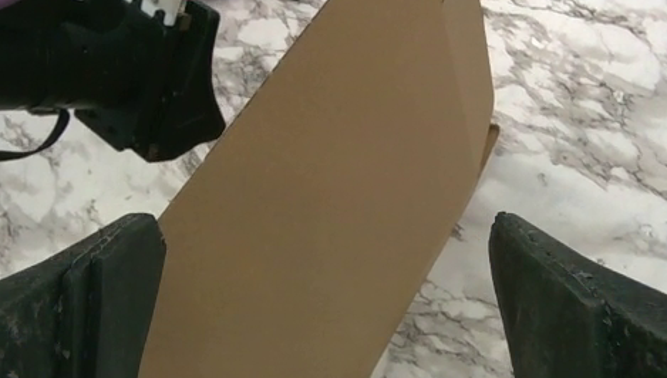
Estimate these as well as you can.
Q1. How far does the point at (602, 90) lie from the point of view of this shot? Reply in plain English.
A1. Its depth is about 52.2 cm.

Q2. distance from the point at (172, 174) to the point at (494, 148)? Reply in plain English.
A2. Close to 29.1 cm.

Q3. Between the point at (509, 232) and the point at (108, 131), how much farther out is the latter? Reply in plain English.
A3. The point at (108, 131) is 23.8 cm farther back.

Q4. Quick one: depth of the point at (644, 222)? Reply in plain English.
A4. Roughly 46.9 cm.

Q5. The point at (532, 19) and the point at (602, 90): distance? Reply in plain English.
A5. Around 9.7 cm, point to point.

